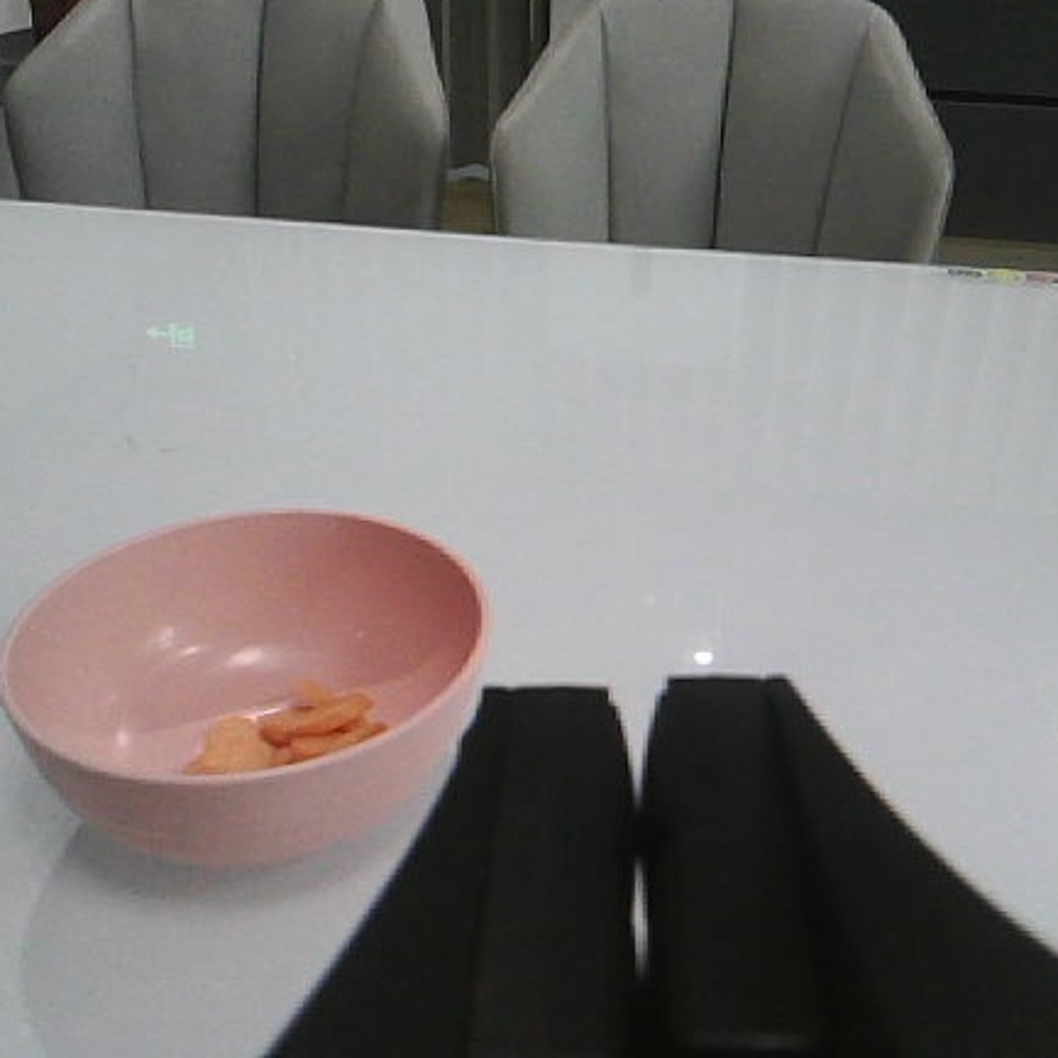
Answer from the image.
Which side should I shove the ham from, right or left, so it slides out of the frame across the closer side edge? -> right
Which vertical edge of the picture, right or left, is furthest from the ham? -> right
